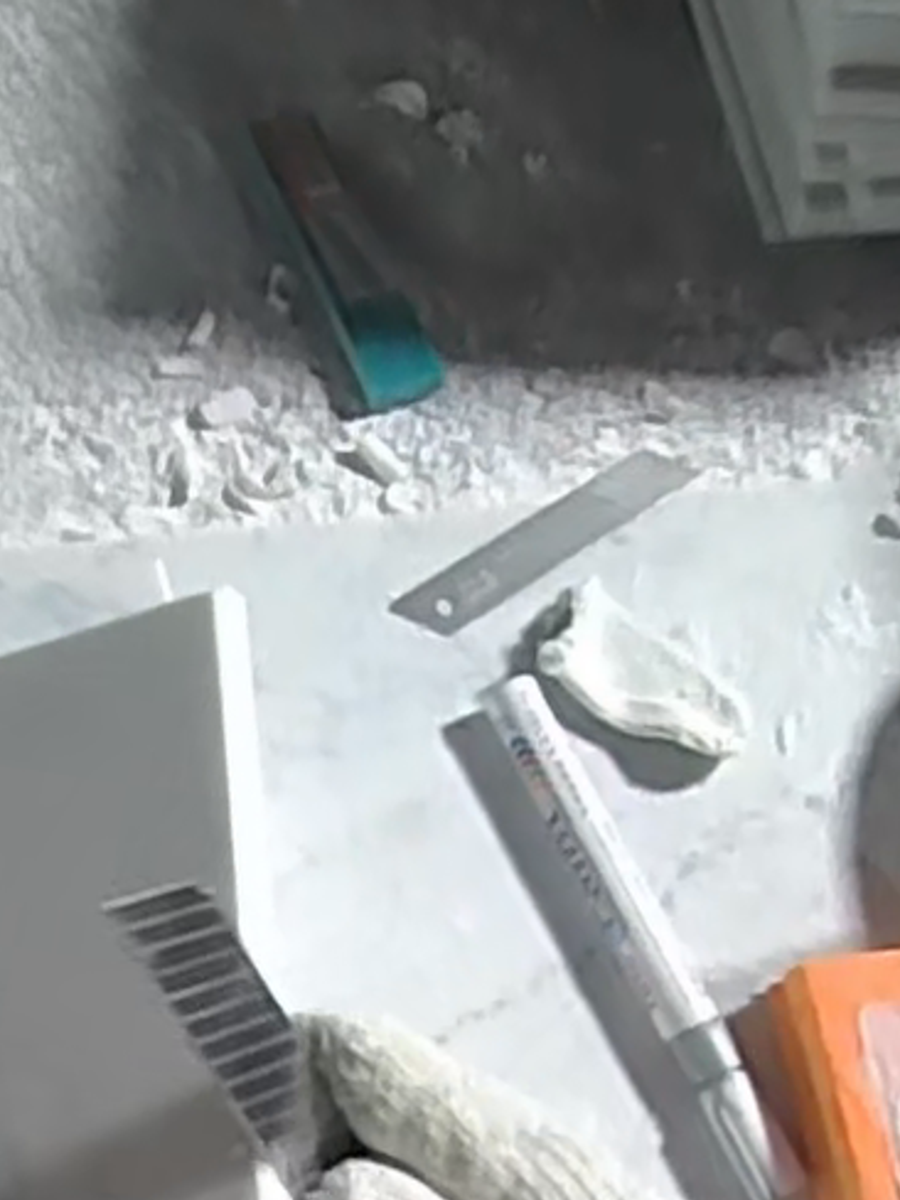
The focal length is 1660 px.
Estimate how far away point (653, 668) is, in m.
0.454
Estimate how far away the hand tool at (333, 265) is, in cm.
53.4
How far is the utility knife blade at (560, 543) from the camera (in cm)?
49.1
